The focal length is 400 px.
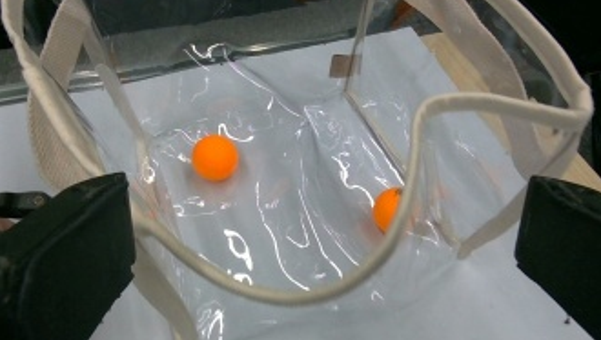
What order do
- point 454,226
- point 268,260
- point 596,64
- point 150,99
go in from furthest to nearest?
point 596,64 → point 150,99 → point 454,226 → point 268,260

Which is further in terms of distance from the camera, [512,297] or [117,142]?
[117,142]

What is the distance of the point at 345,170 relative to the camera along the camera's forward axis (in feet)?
1.231

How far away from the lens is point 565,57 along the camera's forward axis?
6.76 inches

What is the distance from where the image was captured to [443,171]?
15.02 inches

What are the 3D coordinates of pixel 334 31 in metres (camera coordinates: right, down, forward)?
(0.035, -0.146, 0.415)

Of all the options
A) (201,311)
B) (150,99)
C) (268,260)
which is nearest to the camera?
(201,311)

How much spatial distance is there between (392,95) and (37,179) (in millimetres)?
355

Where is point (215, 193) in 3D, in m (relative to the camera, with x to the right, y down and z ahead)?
(-0.075, 0.021, 0.349)

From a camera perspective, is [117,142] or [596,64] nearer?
[117,142]

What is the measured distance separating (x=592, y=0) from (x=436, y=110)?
1.454 metres

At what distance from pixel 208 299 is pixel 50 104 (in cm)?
21.3

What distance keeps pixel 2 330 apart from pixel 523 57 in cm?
22.5

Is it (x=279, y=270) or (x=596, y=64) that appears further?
(x=596, y=64)

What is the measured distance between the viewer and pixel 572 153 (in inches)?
6.97

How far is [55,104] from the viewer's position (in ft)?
0.422

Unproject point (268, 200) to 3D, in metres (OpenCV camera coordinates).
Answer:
(-0.028, 0.027, 0.350)

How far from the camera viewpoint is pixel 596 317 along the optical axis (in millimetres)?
73

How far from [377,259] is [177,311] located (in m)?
0.104

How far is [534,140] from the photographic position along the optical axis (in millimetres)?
200

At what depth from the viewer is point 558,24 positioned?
4.367ft

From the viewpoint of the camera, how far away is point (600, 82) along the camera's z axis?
1400 millimetres

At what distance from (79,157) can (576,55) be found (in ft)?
5.469
